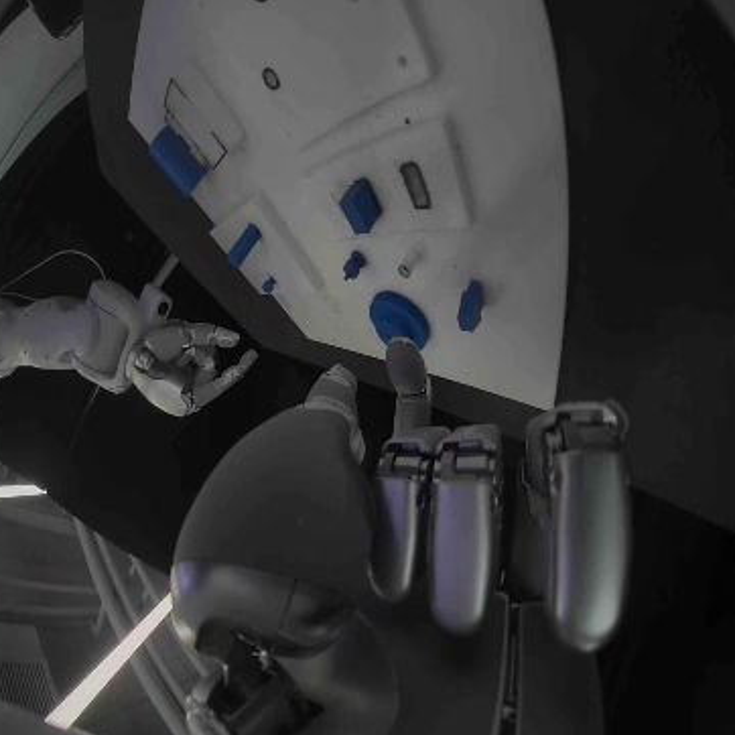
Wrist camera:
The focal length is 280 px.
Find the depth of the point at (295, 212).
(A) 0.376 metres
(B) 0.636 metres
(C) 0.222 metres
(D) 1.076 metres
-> (C) 0.222 metres
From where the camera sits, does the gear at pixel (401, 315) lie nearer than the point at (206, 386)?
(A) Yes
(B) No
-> (A) Yes
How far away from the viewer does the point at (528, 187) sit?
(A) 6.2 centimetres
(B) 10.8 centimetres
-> (B) 10.8 centimetres
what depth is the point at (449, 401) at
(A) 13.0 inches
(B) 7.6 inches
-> (A) 13.0 inches
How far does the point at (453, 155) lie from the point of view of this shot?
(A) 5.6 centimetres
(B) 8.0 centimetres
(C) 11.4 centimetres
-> (C) 11.4 centimetres
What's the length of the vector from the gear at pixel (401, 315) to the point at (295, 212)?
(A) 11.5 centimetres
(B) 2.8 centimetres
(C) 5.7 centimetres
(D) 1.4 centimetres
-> (A) 11.5 centimetres
